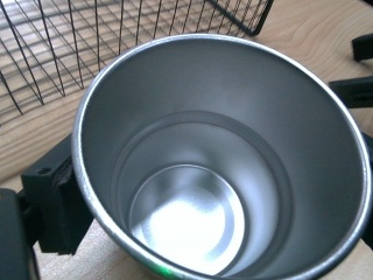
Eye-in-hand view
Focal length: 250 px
Under 70 millimeters from the camera, pixel x=56, y=255?
A: No
B: Yes

A

Depth of pixel x=40, y=185 from the viewer?
A: 67 millimeters
B: 40 millimeters
C: 24 millimeters

A

What's the camera's distance to pixel x=245, y=35?
A: 252 millimeters
B: 481 millimeters

A

Give an estimate of the distance between pixel x=349, y=91 and pixel x=197, y=28.
A: 56 millimeters
B: 91 millimeters
C: 146 millimeters
D: 35 millimeters

C

Pixel x=349, y=91 is how far from the camera?
A: 73 millimeters
B: 118 millimeters
C: 191 millimeters

C

Report the depth value at pixel x=278, y=43.
A: 151 millimeters
B: 254 millimeters
C: 90 millimeters
D: 428 millimeters

B

Could you estimate how far pixel x=330, y=33 is from the camera?
A: 284 millimeters
B: 489 millimeters

A

